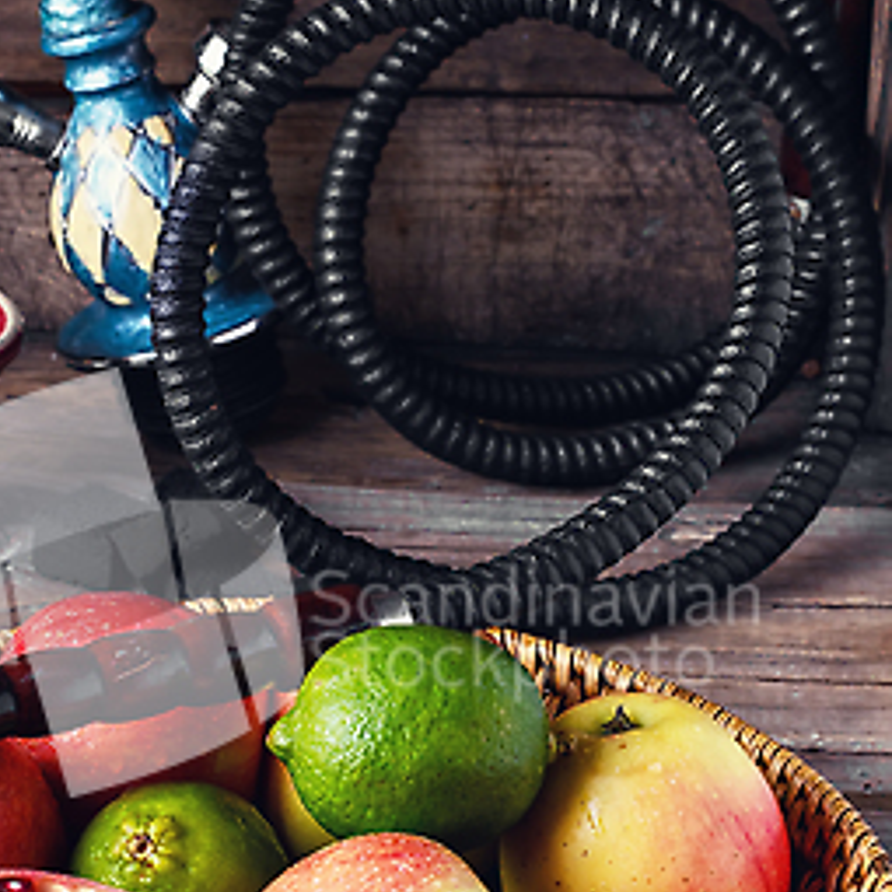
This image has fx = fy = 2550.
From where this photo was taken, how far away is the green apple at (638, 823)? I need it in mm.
626 millimetres.
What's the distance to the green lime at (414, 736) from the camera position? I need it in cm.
The green lime at (414, 736) sits about 61.9 centimetres away.
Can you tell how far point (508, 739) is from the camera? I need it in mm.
Roughly 622 millimetres.
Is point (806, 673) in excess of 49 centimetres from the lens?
yes
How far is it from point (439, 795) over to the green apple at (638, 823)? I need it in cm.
It comes to 5.0 centimetres.
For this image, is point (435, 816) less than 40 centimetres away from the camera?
no
